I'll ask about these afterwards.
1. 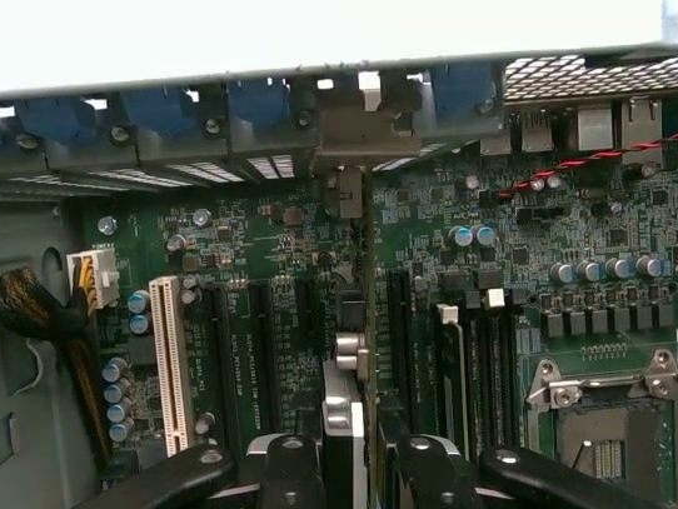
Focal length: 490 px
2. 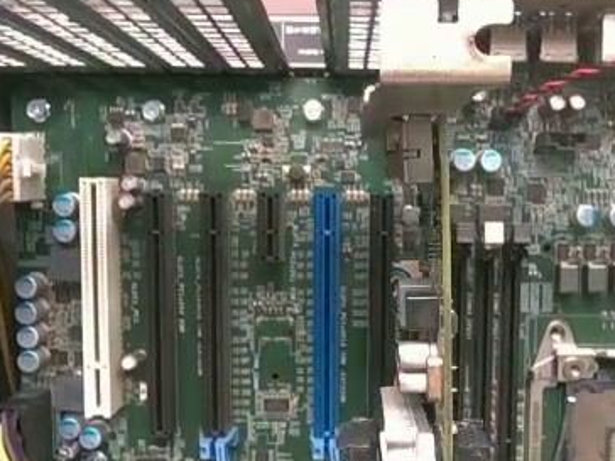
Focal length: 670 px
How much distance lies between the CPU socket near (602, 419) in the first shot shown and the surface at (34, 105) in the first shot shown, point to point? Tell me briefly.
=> Estimated: 25.6 centimeters.
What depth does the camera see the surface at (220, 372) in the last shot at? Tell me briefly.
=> I'd estimate 24.4 centimeters.
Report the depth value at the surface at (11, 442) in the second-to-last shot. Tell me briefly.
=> 16.2 centimeters from the camera.
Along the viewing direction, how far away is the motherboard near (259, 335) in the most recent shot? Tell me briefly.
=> Roughly 25.3 centimeters.
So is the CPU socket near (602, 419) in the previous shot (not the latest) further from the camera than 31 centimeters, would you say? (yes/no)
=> No.
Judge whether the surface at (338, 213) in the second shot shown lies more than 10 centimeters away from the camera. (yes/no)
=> Yes.
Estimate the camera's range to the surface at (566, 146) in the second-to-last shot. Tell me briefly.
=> The camera is 21.0 centimeters from the surface at (566, 146) in the second-to-last shot.
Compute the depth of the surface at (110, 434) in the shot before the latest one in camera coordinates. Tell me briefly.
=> The surface at (110, 434) in the shot before the latest one sits about 21.4 centimeters away.
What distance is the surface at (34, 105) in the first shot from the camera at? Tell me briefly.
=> The camera is 9.0 centimeters from the surface at (34, 105) in the first shot.
